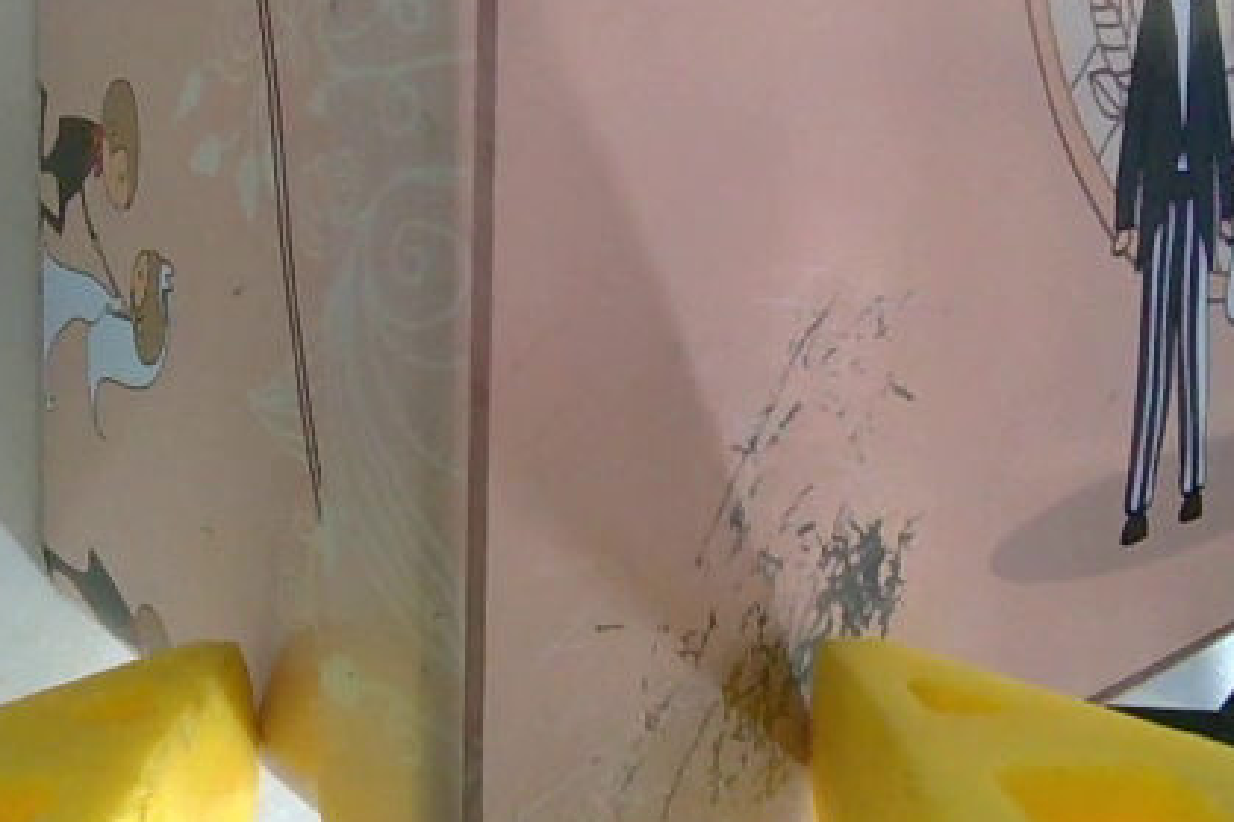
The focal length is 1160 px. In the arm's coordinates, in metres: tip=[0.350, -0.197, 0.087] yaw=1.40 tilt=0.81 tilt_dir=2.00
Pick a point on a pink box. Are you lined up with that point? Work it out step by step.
Pink box: pixel (743, 154)
Spot straight below the gripper: (527, 700)
Gap right in the picture ≈ 0.009 m
Gap up in the picture ≈ 0.044 m
Picture right, in the arm's axes = (cos(yaw), sin(yaw)) = (cos(1.40), sin(1.40)) = (0.170, 0.985)
Picture up, in the arm's axes = (-sin(yaw), cos(yaw)) = (-0.985, 0.170)
Move = gap right * picture right + gap up * picture up = 0.009 * (0.170, 0.985) + 0.044 * (-0.985, 0.170) = (-0.042, 0.016) m
Goal = tip + move = (0.350, -0.197) + (-0.042, 0.016) = (0.308, -0.181) m
Length of the move = sqrt((-0.042)^2 + 0.016^2) = 0.045 m
Lined up (within 0.02 m)? 0.045 >= 0.02, so no
